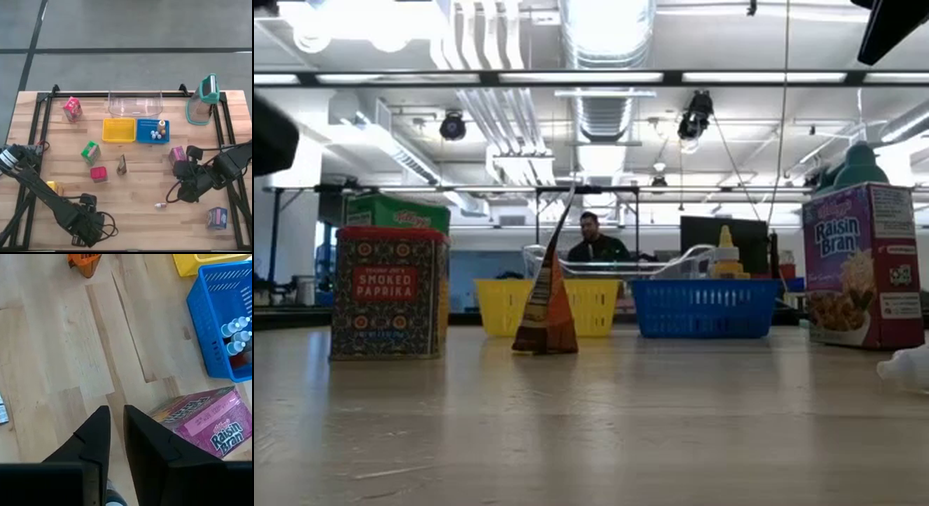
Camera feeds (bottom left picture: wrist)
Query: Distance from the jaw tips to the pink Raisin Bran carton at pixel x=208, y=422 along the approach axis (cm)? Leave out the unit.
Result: 6.1
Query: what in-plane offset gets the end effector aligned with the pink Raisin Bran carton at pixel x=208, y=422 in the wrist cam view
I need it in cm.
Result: right 7.5, down 4.0
